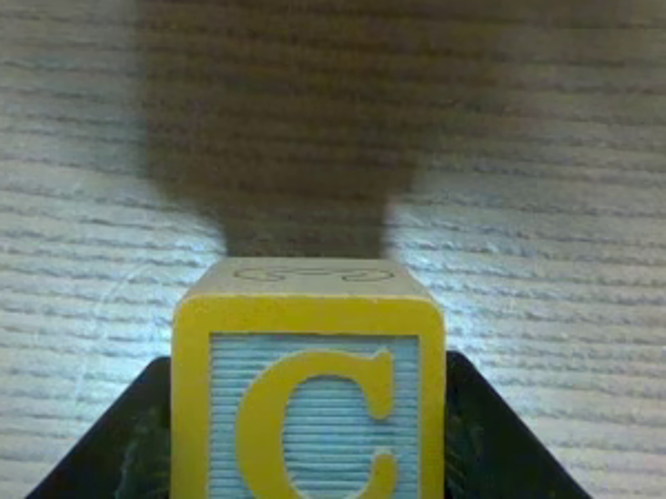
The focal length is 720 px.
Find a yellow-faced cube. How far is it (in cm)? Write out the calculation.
Location: (311, 335)
Endpoints: (172, 401), (442, 401)
Span in pixels = 442 − 172 = 270 px
Real span ≈ 2.9 cm
Distance from the camera = focal length × real span / span in pixels = 720 × 2.9 / 270 = 7.7 cm
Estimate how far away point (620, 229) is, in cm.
12.1
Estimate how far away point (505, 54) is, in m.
0.11
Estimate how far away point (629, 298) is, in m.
0.12
